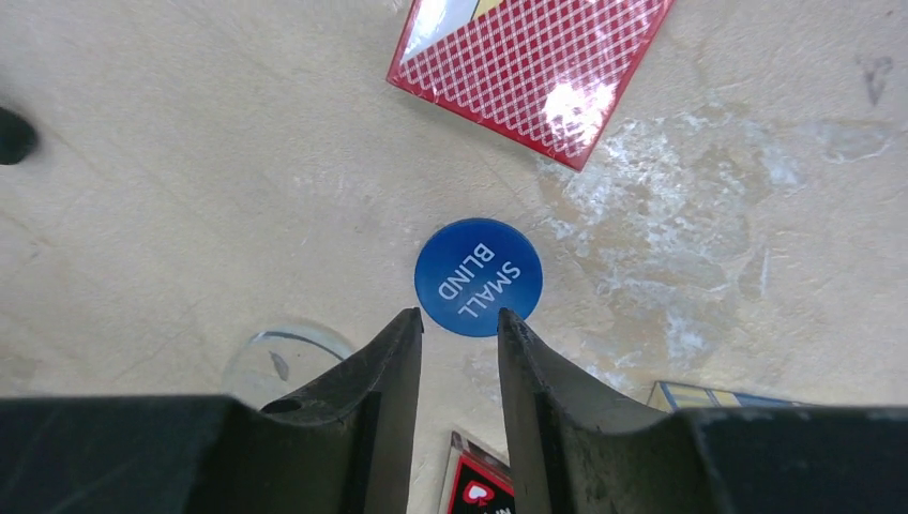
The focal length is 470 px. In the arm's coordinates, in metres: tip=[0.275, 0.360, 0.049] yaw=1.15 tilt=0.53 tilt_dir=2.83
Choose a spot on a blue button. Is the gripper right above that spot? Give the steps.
Blue button: pixel (478, 262)
Where the gripper would land: (462, 310)
Offset right in the image ~ 0.006 m
Offset up in the image ~ 0.019 m
Image right, in the arm's axes = (cos(yaw), sin(yaw)) = (cos(1.15), sin(1.15)) = (0.408, 0.913)
Image up, in the arm's axes = (-sin(yaw), cos(yaw)) = (-0.913, 0.408)
Move = offset right * image right + offset up * image up = 0.006 * (0.408, 0.913) + 0.019 * (-0.913, 0.408) = (-0.015, 0.013) m
Goal = tip + move = (0.275, 0.360) + (-0.015, 0.013) = (0.260, 0.373) m
Length of the move = sqrt((-0.015)**2 + 0.013**2) = 0.01985 m
Lined up (within 0.02 m)? 0.01985 < 0.02, so yes
